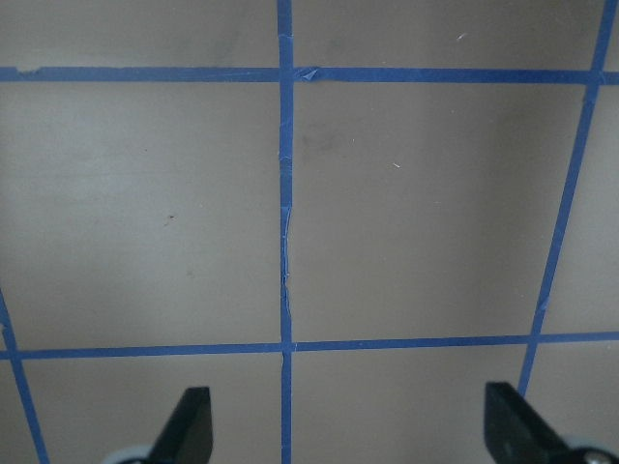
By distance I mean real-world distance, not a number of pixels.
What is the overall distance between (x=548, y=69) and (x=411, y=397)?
31.9 cm

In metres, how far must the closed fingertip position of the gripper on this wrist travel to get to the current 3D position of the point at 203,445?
0.052

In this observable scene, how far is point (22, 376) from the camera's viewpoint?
0.407 m

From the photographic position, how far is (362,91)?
0.335 m

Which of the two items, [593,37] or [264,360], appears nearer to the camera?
[593,37]

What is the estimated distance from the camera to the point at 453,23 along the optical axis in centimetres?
32.1

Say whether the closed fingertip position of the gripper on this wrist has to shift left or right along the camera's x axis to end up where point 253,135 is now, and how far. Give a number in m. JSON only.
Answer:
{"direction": "left", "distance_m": 0.056}

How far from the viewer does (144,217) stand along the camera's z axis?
1.178 ft

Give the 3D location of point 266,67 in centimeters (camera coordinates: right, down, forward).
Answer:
(-3.2, -12.0, 32.4)

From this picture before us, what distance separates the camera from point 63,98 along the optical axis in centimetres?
32.1

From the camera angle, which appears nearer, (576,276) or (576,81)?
(576,81)

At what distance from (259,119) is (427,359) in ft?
0.895

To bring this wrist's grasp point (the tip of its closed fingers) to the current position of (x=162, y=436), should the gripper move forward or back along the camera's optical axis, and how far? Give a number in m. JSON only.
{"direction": "back", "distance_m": 0.045}

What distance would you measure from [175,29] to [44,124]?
0.120 m

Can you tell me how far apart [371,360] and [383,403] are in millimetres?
56

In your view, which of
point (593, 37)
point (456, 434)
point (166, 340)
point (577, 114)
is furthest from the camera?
point (456, 434)

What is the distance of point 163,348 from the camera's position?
40.6 cm

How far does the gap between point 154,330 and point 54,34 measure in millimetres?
244

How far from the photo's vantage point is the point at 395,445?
47.0cm

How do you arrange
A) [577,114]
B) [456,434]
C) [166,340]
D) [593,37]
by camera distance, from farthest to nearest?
[456,434] > [166,340] > [577,114] > [593,37]

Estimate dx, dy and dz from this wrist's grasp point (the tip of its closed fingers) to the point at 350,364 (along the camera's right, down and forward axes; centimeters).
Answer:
(2.6, 6.8, 26.8)

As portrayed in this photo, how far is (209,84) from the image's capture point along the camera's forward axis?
325 mm

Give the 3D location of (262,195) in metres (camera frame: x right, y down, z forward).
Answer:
(-0.039, -0.030, 0.359)

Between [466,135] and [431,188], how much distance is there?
49mm

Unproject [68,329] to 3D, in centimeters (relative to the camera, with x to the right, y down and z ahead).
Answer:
(-21.3, 8.4, 39.2)

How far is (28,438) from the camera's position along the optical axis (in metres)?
0.434
